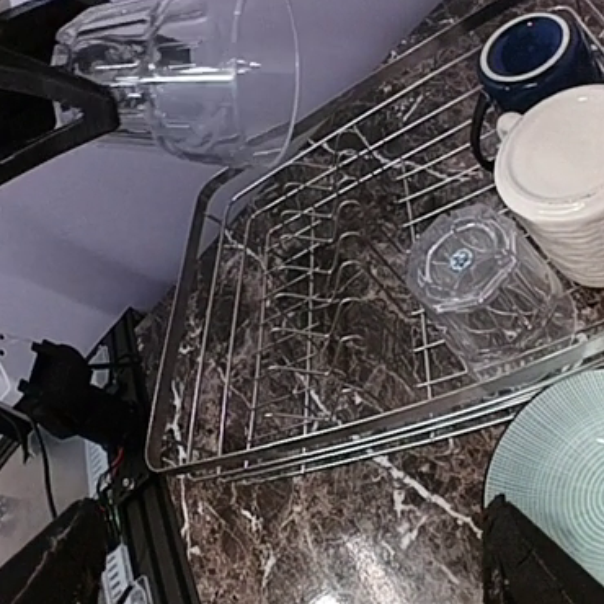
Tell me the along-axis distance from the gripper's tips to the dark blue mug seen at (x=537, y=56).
30.0 centimetres
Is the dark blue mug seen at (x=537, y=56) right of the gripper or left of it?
right
